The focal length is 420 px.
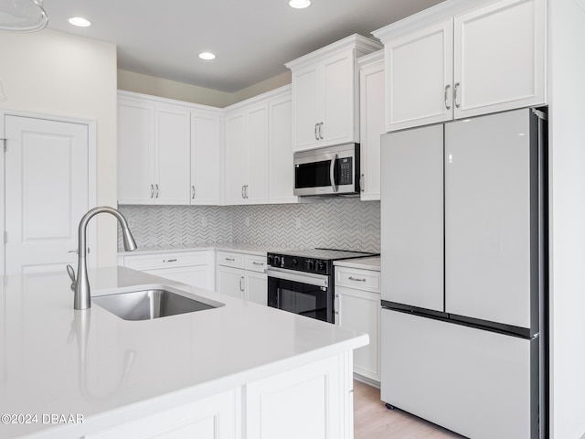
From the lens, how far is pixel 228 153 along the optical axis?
4.90 meters

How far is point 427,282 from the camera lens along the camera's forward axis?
2453 mm

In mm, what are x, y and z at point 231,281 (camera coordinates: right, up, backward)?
(-654, -663, -4520)

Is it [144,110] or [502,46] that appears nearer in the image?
[502,46]

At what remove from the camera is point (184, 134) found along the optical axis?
4648mm

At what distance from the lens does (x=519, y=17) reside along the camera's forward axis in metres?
2.13

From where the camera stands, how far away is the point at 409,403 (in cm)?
259

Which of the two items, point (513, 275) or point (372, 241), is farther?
point (372, 241)

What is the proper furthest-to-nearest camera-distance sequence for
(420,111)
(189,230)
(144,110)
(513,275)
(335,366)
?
(189,230)
(144,110)
(420,111)
(513,275)
(335,366)

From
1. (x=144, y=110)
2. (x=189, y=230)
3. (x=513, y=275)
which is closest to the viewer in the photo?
(x=513, y=275)

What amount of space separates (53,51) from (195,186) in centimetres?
184

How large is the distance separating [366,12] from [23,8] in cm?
230

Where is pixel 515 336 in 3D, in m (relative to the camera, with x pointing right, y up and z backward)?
(1.11, -0.58, -2.08)

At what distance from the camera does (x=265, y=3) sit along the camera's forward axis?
120 inches

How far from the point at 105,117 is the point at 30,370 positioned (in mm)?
3213

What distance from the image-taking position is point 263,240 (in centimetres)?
499

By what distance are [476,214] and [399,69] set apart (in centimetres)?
107

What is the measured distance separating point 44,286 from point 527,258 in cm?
234

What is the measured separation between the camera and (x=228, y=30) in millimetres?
3514

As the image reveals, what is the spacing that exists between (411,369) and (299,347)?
1690 mm

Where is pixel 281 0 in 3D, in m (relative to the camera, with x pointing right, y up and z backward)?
(-0.08, 1.56, -2.99)

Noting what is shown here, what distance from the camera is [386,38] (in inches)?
108
